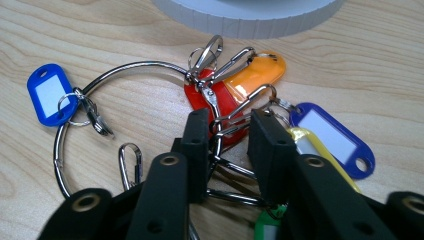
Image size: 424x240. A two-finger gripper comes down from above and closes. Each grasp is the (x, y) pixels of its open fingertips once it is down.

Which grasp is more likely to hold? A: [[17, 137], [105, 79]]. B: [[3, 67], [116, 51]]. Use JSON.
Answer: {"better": "A", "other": "slips"}

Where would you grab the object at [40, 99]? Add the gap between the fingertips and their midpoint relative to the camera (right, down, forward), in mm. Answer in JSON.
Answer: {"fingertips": [[22, 134], [105, 83]], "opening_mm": 49, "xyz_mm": [-80, -7, 120]}

